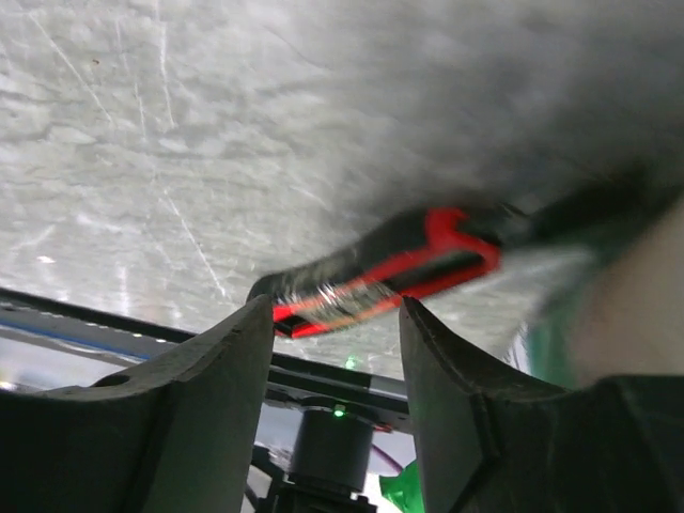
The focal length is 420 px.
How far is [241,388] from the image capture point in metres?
0.104

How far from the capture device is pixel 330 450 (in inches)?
12.80

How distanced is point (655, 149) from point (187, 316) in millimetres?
266

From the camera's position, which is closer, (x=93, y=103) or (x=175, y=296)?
(x=93, y=103)

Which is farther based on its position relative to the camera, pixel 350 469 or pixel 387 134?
pixel 350 469

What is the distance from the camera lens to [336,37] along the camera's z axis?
0.098 metres

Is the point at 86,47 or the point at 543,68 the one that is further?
the point at 86,47

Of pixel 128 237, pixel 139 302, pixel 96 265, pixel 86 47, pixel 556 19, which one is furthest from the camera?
pixel 139 302

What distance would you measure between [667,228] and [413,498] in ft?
0.567

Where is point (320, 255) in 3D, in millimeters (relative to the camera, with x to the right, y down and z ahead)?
(-13, 1, 180)

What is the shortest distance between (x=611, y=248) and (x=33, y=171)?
22.3cm

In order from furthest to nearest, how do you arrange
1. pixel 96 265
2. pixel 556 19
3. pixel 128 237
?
pixel 96 265
pixel 128 237
pixel 556 19

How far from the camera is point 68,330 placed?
378 millimetres

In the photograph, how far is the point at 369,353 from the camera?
0.264 metres

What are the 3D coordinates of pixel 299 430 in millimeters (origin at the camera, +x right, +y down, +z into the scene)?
(-42, 146, 348)

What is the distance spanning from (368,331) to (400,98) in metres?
0.153

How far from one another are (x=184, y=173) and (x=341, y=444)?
0.256m

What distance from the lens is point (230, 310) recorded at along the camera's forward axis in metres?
0.254

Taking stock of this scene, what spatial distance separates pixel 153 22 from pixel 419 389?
11.3 centimetres

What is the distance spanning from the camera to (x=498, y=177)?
4.80 inches

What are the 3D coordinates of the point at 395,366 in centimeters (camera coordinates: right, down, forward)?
(3.0, 7.3, 27.3)

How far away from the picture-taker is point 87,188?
175 millimetres

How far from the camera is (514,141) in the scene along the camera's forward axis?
0.362 feet
